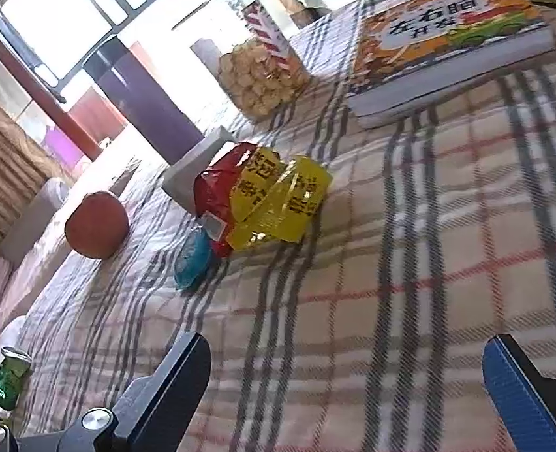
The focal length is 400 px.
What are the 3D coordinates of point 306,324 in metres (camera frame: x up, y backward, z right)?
(-0.049, -0.197, 0.014)

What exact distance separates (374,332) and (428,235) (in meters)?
0.05

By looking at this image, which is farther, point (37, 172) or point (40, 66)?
point (40, 66)

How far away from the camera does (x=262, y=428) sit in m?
0.18

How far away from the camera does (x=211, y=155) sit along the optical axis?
1.125 ft

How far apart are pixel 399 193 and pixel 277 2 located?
244.8cm

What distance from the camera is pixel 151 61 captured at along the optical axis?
137.11 inches

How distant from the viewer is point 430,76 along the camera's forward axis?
0.814 feet

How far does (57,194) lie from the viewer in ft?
6.94

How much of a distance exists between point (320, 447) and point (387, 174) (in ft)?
0.49

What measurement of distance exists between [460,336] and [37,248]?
2.18m

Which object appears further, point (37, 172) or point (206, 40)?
point (37, 172)

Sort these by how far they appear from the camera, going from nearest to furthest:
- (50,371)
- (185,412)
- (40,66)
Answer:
(185,412), (50,371), (40,66)

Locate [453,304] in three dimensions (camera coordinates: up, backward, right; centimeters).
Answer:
(-3.3, -15.2, 7.2)

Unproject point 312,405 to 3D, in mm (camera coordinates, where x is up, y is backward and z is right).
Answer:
(-80, -166, 13)

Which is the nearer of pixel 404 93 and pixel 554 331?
pixel 554 331

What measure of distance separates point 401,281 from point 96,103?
393.0cm

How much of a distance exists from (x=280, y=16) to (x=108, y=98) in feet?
7.19

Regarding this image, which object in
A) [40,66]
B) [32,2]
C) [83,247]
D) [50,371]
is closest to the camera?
[50,371]

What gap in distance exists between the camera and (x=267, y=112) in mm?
438

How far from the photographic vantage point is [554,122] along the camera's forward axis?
16.4 centimetres

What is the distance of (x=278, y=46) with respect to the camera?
1.319ft

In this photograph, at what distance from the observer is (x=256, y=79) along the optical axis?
416 mm
